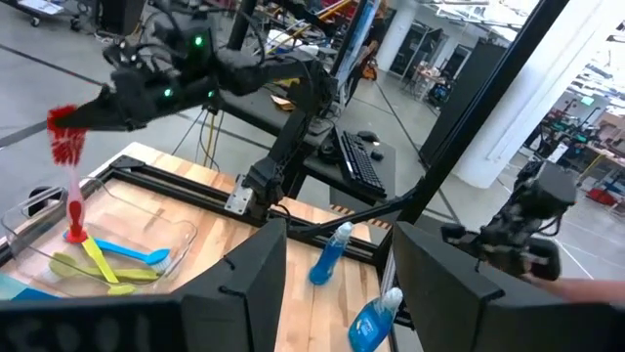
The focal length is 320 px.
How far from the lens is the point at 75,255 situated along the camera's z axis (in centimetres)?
56.7

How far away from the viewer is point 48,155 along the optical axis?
1915mm

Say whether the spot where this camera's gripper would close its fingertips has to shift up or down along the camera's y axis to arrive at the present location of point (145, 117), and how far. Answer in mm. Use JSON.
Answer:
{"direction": "up", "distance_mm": 97}

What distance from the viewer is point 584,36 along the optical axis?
3198 mm

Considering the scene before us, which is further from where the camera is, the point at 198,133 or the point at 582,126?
the point at 582,126

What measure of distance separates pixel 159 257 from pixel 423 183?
58.9cm

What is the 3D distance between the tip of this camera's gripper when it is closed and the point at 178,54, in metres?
0.407

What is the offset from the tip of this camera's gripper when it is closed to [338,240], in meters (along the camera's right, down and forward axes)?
(0.041, 0.114, 0.580)

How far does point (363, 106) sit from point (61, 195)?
4850 mm

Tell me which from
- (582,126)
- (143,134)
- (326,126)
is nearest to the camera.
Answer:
(326,126)

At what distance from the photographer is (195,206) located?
798 mm

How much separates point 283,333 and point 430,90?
5910 millimetres

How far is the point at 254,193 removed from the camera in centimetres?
84.8

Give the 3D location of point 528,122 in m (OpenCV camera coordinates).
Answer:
(2.513, -0.660, 3.686)

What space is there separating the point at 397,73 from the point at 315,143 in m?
5.346

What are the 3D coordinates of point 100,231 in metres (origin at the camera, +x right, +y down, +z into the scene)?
(-0.434, 0.106, 0.633)

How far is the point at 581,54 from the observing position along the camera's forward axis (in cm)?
328.6

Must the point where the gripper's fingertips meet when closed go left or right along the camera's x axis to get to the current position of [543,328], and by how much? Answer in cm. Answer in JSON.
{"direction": "right", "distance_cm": 2.4}

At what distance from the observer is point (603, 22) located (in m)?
3.139

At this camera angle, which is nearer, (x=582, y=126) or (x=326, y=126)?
(x=326, y=126)

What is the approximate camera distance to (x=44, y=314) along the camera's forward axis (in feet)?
0.116

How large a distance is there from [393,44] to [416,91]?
956 mm

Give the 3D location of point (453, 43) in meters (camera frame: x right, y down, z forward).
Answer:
(2.357, -2.301, 5.347)

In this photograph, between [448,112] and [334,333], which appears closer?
[334,333]

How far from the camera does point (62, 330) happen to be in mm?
36

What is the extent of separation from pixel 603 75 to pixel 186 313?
6616 mm

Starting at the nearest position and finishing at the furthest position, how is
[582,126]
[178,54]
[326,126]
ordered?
[178,54] < [326,126] < [582,126]
